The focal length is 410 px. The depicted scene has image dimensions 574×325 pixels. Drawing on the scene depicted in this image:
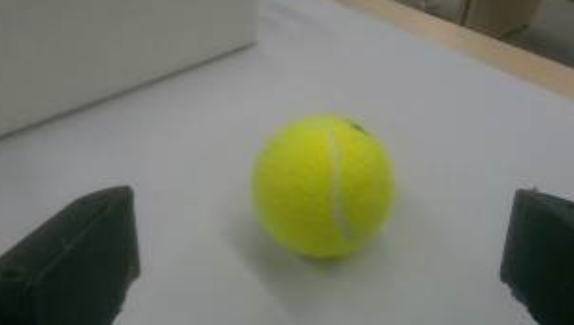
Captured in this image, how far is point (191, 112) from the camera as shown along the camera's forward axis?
0.30m

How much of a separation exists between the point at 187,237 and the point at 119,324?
0.05 m

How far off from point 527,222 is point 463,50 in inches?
15.07

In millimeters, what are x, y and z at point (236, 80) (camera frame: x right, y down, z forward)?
(-41, -66, 335)

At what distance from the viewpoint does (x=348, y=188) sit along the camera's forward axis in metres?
0.17

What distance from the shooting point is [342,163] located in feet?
0.55

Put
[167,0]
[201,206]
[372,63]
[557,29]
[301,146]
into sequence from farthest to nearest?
[557,29] > [372,63] > [167,0] > [201,206] > [301,146]

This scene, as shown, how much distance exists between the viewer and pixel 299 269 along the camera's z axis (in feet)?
0.67

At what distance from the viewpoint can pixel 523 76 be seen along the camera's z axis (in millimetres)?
384

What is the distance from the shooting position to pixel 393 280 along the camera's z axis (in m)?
0.20

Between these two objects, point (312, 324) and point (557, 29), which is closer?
point (312, 324)

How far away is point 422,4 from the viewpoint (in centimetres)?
217.9

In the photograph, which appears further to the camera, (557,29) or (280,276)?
(557,29)

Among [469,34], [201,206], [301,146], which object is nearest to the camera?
[301,146]

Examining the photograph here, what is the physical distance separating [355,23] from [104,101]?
0.25 metres

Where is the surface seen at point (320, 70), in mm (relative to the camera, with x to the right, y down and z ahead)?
(28, -76, 347)

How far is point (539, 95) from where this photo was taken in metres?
0.32

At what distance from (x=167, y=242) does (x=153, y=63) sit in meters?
0.16

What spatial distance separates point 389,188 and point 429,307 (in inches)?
2.35

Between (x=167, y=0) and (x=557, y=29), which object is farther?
(x=557, y=29)

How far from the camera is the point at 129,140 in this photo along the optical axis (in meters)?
0.28

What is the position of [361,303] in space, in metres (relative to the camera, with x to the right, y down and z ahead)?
(0.035, 0.066, 0.189)

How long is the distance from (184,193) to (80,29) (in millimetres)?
132
